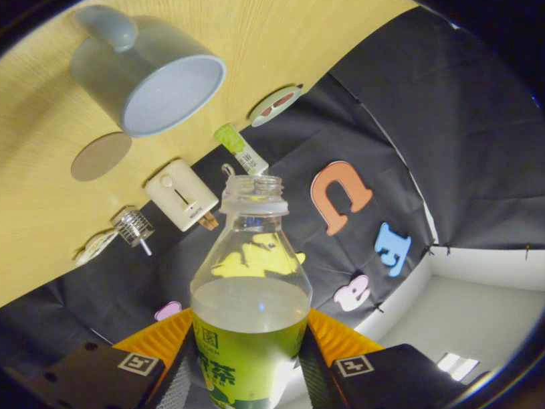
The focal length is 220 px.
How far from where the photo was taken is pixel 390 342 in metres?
1.00

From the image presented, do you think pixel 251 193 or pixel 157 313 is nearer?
pixel 251 193

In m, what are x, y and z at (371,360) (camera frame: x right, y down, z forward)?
(0.041, 0.067, 0.054)

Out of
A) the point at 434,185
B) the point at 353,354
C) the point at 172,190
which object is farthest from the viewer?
the point at 434,185

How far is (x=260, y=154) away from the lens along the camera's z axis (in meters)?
0.80

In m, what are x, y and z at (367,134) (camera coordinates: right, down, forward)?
(0.458, -0.389, 0.908)

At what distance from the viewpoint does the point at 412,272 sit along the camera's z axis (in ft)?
3.91

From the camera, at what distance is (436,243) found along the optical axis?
1.20m

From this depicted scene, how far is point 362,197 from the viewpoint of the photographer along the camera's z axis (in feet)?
3.15

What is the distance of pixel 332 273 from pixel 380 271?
34.4 centimetres

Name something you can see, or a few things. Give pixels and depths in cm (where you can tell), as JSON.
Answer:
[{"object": "light wood table", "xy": [13, 195]}, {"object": "white cord", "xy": [96, 245]}, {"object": "round brown coaster", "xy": [101, 156]}, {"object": "grey mug", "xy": [153, 75]}, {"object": "green-and-white sachet", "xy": [240, 150], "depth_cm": 54.7}]

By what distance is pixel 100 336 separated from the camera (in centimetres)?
56.2

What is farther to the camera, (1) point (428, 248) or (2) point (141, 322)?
(1) point (428, 248)

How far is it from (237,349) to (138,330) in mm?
1069

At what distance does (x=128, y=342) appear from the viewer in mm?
61

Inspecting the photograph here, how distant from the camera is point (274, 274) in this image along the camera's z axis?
8.5 centimetres

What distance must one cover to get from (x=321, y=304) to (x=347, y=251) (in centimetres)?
34.7

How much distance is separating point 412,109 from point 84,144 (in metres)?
1.02
